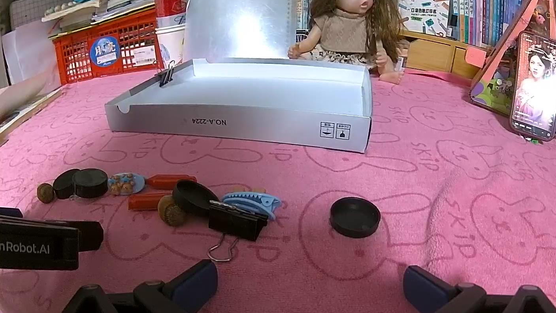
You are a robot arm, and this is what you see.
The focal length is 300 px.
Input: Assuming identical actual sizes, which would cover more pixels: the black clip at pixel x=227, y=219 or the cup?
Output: the black clip
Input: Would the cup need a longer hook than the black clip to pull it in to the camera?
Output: yes
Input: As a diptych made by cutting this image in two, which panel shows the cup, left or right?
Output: left
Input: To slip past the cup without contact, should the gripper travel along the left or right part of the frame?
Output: right
